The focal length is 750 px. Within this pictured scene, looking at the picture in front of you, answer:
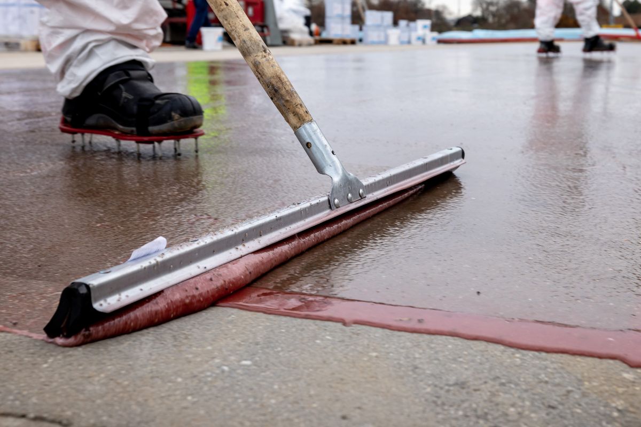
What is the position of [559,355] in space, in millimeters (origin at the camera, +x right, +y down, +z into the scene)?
(394, 235, 1230)

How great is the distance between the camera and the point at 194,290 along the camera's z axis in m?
1.38

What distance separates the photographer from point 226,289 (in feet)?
4.75

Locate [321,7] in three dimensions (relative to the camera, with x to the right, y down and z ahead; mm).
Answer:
(32, -8302, 30094)

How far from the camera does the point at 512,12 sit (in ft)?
131

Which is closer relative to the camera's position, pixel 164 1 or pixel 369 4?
pixel 164 1

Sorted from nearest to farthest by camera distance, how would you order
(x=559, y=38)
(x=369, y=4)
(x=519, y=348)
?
(x=519, y=348), (x=559, y=38), (x=369, y=4)

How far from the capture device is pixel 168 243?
1.77m

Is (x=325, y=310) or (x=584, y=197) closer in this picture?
(x=325, y=310)

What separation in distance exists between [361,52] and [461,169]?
38.3ft

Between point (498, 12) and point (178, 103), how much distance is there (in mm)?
40715

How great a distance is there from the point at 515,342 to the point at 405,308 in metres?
0.23

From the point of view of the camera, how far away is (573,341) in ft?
4.20

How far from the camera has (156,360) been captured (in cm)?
120

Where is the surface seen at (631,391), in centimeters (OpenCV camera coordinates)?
(47, 27, 112)

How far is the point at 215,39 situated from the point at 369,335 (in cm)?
1318

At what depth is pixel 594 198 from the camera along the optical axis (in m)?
2.29

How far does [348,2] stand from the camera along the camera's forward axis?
770 inches

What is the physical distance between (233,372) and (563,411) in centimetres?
49

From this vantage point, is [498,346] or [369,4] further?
[369,4]

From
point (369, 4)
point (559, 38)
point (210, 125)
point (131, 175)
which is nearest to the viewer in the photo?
point (131, 175)

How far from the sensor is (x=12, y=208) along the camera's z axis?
2100 millimetres

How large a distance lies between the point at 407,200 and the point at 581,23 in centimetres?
1013
